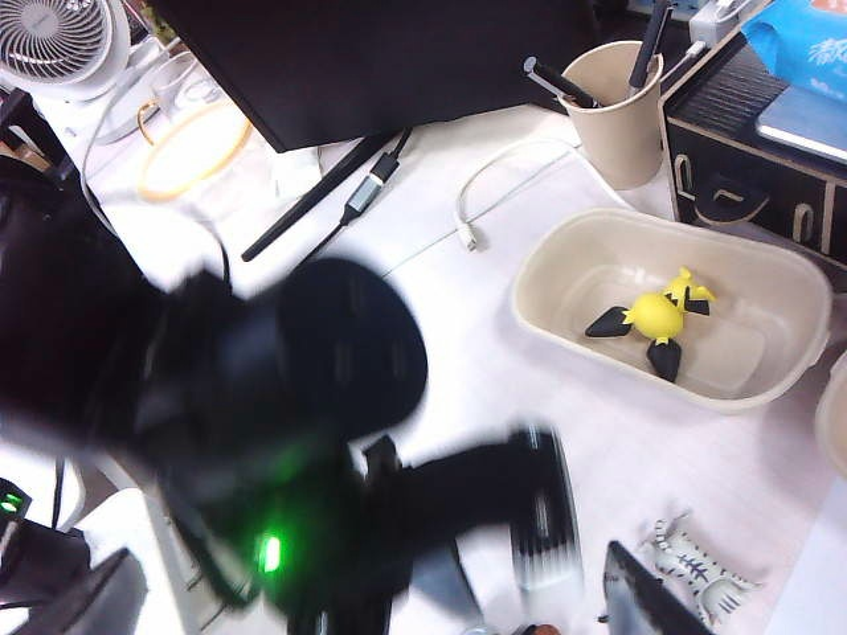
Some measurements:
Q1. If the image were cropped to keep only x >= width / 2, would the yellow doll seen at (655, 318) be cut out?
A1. no

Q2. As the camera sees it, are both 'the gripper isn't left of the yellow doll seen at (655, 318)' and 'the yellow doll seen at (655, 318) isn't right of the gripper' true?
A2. no

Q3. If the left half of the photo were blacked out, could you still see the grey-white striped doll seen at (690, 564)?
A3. yes

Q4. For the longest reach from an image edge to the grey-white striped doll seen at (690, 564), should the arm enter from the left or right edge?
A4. left

